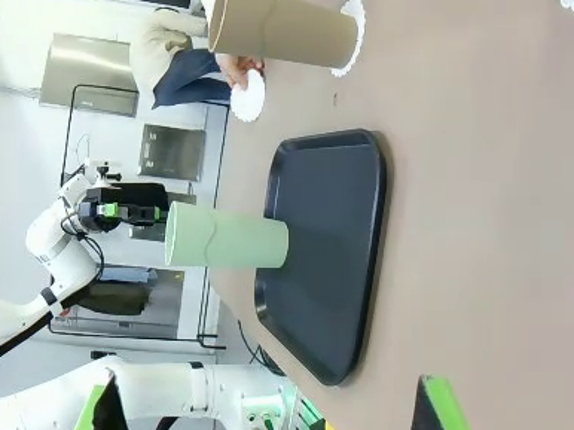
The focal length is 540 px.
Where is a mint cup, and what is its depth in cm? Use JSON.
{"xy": [204, 237], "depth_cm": 68.1}
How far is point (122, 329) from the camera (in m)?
4.28
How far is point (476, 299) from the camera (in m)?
0.35
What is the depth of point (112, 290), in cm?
403.8
